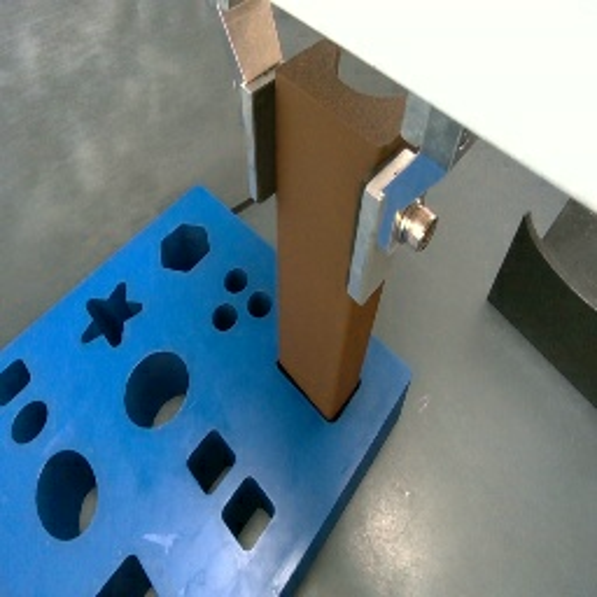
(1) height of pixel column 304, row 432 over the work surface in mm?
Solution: 50 millimeters.
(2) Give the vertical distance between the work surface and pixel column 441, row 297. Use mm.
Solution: 0 millimeters.
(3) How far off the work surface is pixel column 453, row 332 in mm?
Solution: 0 millimeters.
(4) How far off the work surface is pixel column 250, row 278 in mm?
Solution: 50 millimeters.
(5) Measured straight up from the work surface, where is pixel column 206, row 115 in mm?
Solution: 63 millimeters.
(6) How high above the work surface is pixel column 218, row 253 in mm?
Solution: 50 millimeters.
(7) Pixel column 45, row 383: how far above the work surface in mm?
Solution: 50 millimeters.
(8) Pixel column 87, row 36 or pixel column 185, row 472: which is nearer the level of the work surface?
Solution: Pixel column 185, row 472.
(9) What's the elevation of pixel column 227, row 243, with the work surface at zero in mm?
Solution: 50 millimeters.
